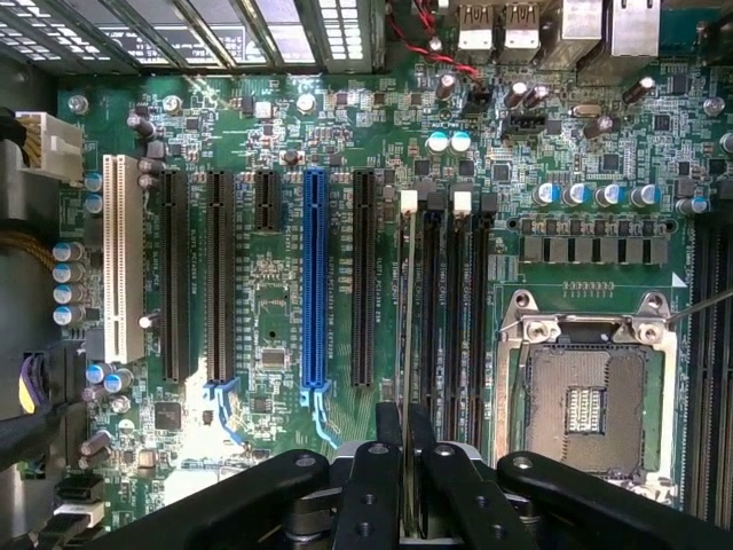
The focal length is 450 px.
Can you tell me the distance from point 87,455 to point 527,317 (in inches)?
7.68

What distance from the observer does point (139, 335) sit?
193mm

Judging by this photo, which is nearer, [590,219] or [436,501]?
[436,501]

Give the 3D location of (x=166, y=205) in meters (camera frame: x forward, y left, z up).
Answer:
(0.185, 0.082, 0.031)

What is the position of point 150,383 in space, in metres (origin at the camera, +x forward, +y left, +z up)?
(0.200, 0.096, -0.046)

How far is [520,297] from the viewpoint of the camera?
0.19 meters

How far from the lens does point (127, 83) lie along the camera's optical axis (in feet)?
0.64

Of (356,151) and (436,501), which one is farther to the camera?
(356,151)

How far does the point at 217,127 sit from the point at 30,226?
89 millimetres

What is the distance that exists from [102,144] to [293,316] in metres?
0.11

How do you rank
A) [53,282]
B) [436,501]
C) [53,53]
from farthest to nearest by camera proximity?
[53,282], [53,53], [436,501]

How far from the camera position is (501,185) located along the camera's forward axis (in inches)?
7.49

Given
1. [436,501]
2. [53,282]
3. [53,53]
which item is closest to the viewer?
[436,501]

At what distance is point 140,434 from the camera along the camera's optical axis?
0.20 m

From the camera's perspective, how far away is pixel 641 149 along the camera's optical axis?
0.615 feet

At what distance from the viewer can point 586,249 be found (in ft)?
0.61

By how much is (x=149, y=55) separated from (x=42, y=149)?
0.06 metres

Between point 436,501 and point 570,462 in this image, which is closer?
point 436,501

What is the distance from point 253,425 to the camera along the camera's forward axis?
19.9 centimetres

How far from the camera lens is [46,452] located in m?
0.18

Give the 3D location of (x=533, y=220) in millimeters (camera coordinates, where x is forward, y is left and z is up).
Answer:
(190, -71, 25)

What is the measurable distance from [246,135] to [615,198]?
0.510ft

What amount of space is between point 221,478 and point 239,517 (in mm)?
125
